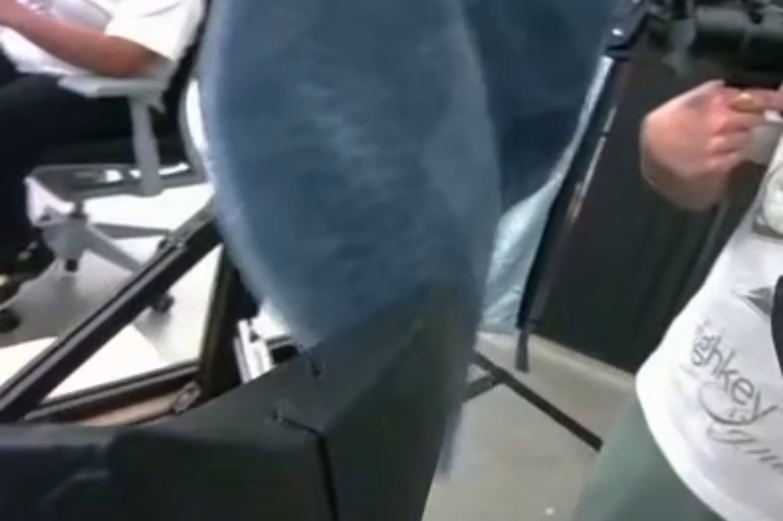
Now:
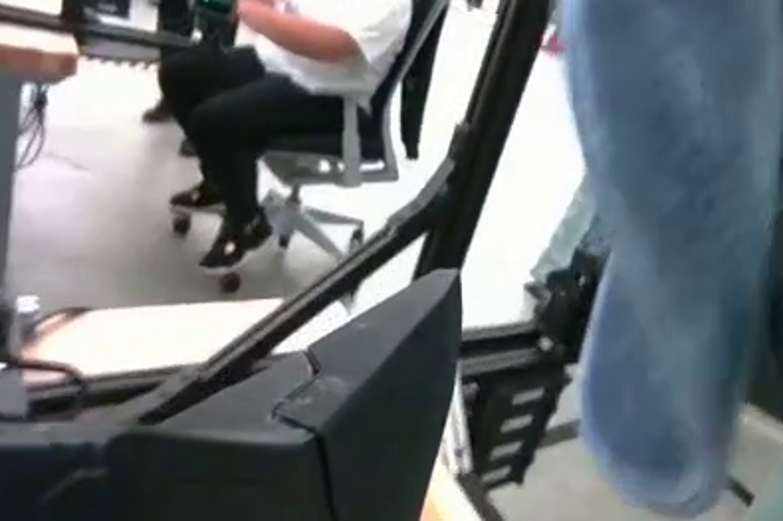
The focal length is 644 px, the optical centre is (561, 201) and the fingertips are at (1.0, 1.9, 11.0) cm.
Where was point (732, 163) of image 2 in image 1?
[400, 200]
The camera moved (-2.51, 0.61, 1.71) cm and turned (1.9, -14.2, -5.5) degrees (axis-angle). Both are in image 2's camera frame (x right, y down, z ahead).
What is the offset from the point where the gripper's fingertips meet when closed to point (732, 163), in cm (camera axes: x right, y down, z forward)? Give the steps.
Same point in image 1: (400, 200)
Lens distortion: small
With the camera's turn undone = (400, 200) rotated by (-1.9, 14.2, 5.5) degrees = (562, 214)
Parallax in x = 562 − 732 = -170 px
Pixels from centre = 562 − 561 = 1 px
Depth = (focal length × move right − pixels from centre × move ahead) ÷ parallax = (644 × (-2.51) − 1 × 1.71) ÷ (-170) = (-1616.44 − 1.71) ÷ (-170) = -1618.15 ÷ (-170) = 9.5 cm
Right of the camera = (x − centre x) × depth ÷ focal length = (732 − 561) × 9.5 ÷ 644 = 2.5 cm
Down from the camera = (y − centre y) × depth ÷ focal length = (163 − 201) × 9.5 ÷ 644 = -0.6 cm
From the fingertips = (right, down, depth) − fingertips = (2.5, -0.6, 9.5) − (1.0, 1.9, 11.0) = (1.5, -2.5, -1.5) cm
Between the fingers? no
